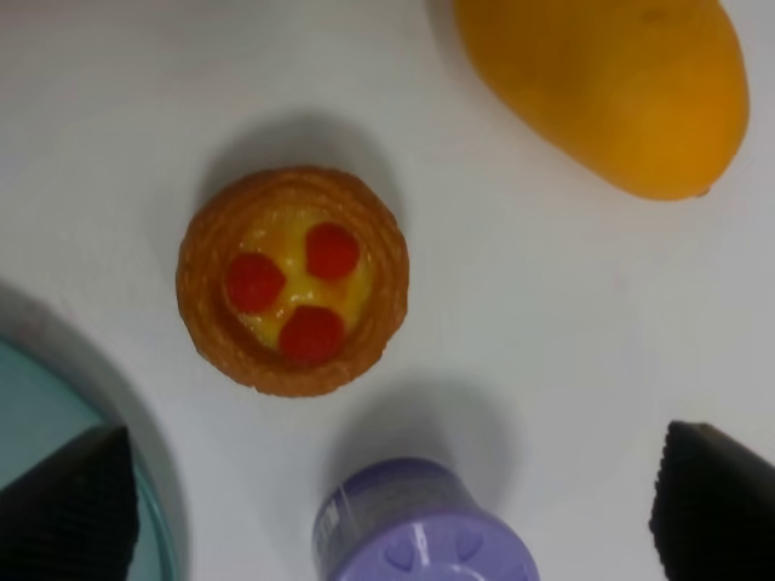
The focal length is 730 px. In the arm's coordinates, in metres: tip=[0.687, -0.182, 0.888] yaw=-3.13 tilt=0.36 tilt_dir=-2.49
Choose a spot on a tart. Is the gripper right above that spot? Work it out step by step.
Tart: pixel (291, 280)
Spot straight below the gripper: (298, 338)
Error right in the image ≈ -0.002 m
Error up in the image ≈ 0.017 m
Image right, in the arm's axes = (cos(yaw), sin(yaw)) = (cos(-3.13), sin(-3.13)) = (-1.000, -0.012)
Image up, in the arm's axes = (-sin(yaw), cos(yaw)) = (0.012, -1.000)
Move = error right × image right + error up × image up = -0.002 × (-1.000, -0.012) + 0.017 × (0.012, -1.000) = (0.002, -0.017) m
New position = tip + move = (0.687, -0.182) + (0.002, -0.017) = (0.689, -0.199) m
Distance to move = √(0.002² + (-0.017)²) = 0.017 m
Lined up (within 0.02 m)? 0.017 < 0.02, so yes
